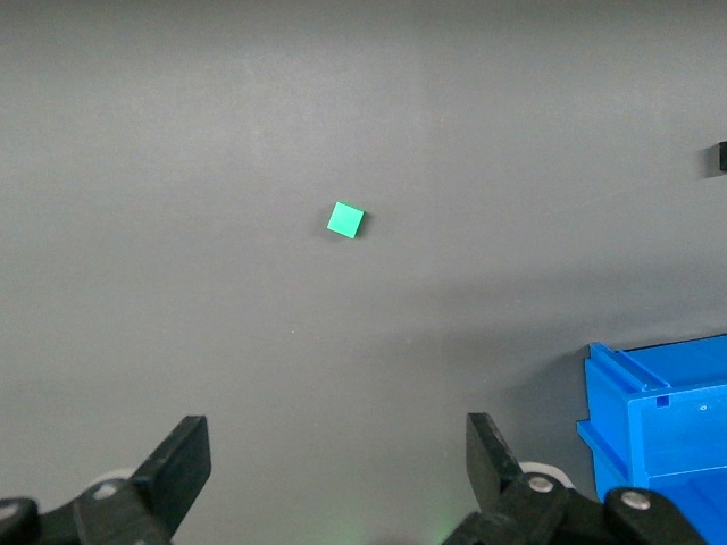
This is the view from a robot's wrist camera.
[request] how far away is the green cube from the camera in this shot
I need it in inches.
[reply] about 21.3 in
